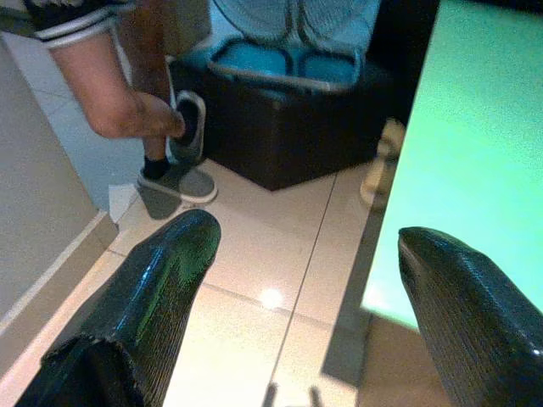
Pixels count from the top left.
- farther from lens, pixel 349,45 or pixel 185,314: pixel 349,45
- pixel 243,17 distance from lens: 814 millimeters
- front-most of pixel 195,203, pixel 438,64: pixel 438,64
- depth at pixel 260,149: 904 millimeters
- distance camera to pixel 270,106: 805 millimeters
